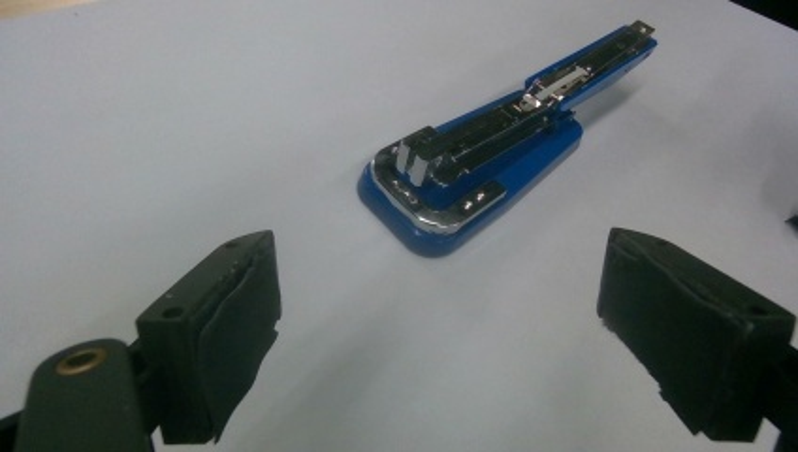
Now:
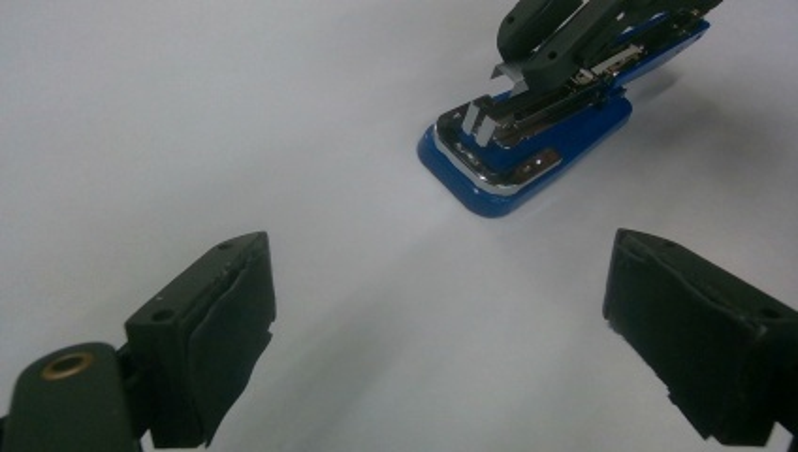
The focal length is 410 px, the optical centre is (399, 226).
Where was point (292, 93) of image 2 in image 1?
[226, 132]
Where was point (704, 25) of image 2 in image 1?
[652, 43]
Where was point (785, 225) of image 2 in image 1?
[740, 245]
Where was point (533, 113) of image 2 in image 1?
[471, 147]
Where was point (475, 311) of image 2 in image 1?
[413, 364]
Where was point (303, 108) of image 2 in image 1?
[237, 148]
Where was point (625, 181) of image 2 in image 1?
[577, 208]
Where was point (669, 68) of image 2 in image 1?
[621, 86]
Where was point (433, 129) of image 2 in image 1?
[371, 166]
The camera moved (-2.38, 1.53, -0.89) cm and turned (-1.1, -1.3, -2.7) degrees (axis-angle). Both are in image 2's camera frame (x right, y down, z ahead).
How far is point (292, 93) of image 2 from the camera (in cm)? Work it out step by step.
Match in image 1: (226, 132)
Lens distortion: small
With the camera's turn undone = (226, 132) rotated by (1.1, 1.3, 2.7) degrees = (241, 117)
Parallax in x = 241 - 292 = -51 px
Pixels from centre = 241 - 399 = -158 px
Depth = (focal length × move right - pixels from centre × move ahead) / parallax = (410 × (-2.38) - (-158) × (-0.89)) / (-51) = (-975.8 - 140.62) / (-51) = -1116.42 / (-51) = 21.9 cm
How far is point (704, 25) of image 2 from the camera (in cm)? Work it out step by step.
Match in image 1: (652, 43)
Lens distortion: small
With the camera's turn undone = (652, 43) rotated by (1.1, 1.3, 2.7) degrees = (676, 43)
Parallax in x = 676 - 704 = -28 px
Pixels from centre = 676 - 399 = 277 px
Depth = (focal length × move right - pixels from centre × move ahead) / parallax = (410 × (-2.38) - 277 × (-0.89)) / (-28) = (-975.8 - (-246.53)) / (-28) = -729.27 / (-28) = 26.0 cm
